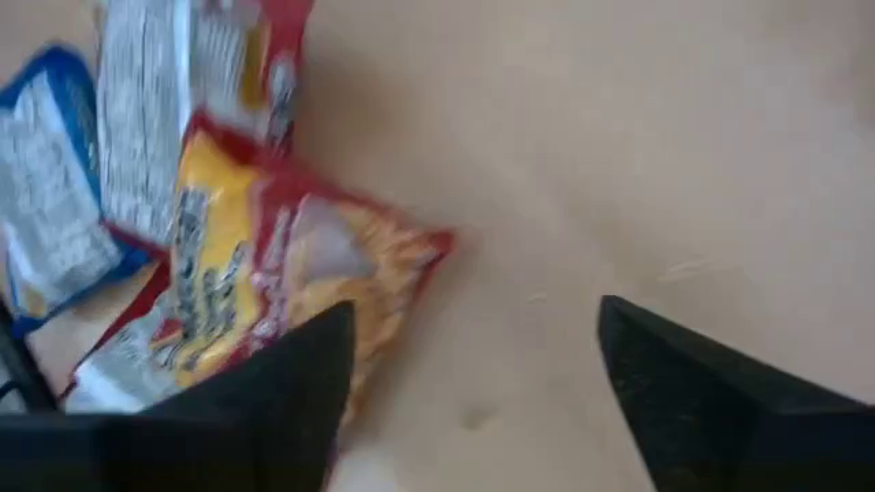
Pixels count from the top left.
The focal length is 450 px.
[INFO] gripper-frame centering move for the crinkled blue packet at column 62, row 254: left: 22.4 centimeters, down: 3.7 centimeters
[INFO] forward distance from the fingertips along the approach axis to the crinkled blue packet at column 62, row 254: 13.6 centimeters
